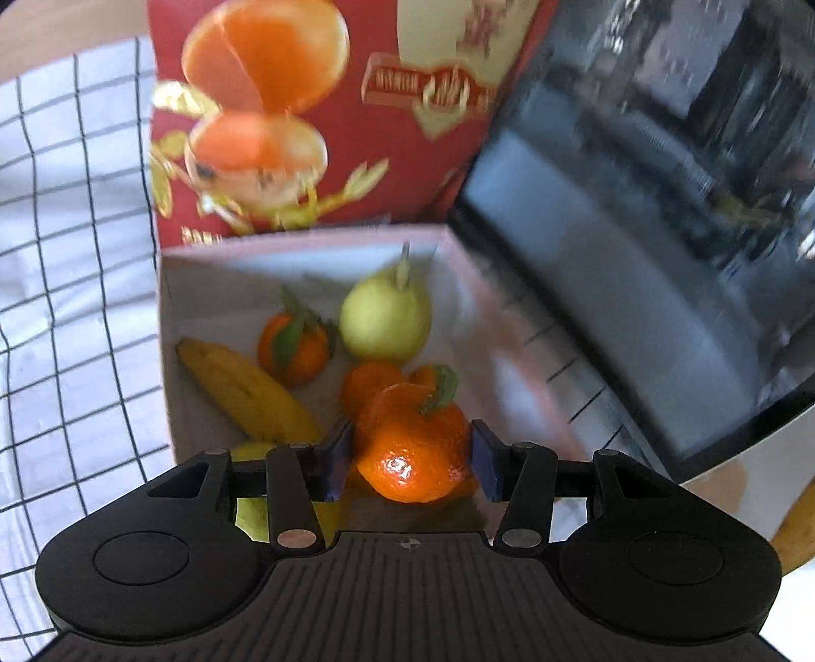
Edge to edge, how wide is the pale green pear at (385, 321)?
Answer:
Around 6.2 cm
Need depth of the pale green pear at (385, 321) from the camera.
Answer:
Around 22.4 cm
